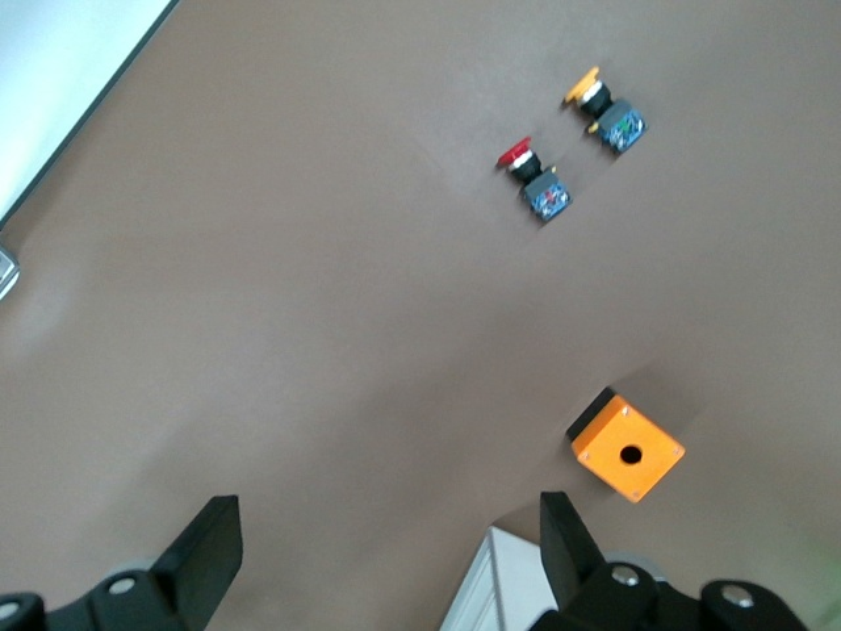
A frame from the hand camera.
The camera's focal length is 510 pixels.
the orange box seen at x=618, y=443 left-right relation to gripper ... Right.
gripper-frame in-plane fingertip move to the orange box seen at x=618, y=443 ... Right by 20.4 centimetres, down by 10.1 centimetres.
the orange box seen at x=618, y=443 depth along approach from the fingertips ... 31.9 centimetres.
